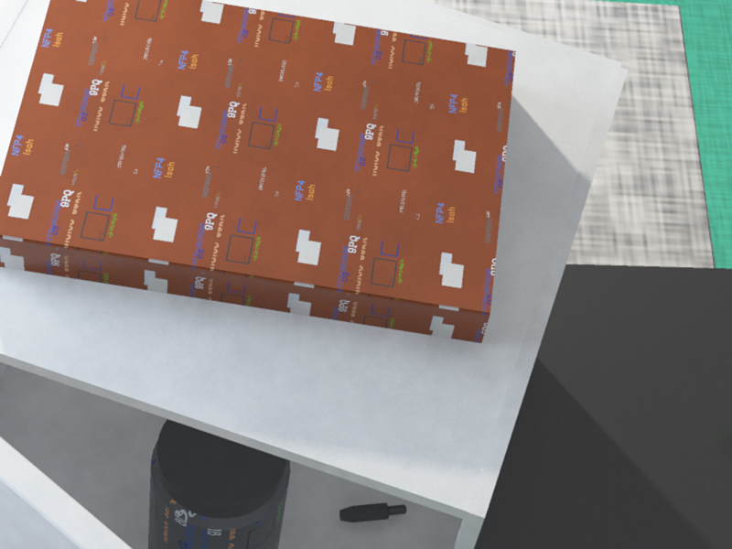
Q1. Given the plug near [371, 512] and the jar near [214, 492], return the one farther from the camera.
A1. Comparing how far the plug near [371, 512] and the jar near [214, 492] are from the camera, the farther is the plug.

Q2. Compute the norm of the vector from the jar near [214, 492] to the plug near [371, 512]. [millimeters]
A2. The direct distance between the jar near [214, 492] and the plug near [371, 512] works out to 178 millimeters.

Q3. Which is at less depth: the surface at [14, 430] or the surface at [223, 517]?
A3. In the comparison between the surface at [14, 430] and the surface at [223, 517], the closer to the camera is the surface at [223, 517].

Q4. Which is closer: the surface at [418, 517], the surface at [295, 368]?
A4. In the depth comparison of the surface at [418, 517] and the surface at [295, 368], the closer one is the surface at [295, 368].

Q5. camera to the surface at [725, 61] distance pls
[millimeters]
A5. From where the picture was taken, the surface at [725, 61] is about 2321 millimeters away.

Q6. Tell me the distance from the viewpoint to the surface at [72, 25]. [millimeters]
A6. The camera's distance to the surface at [72, 25] comes out to 902 millimeters.

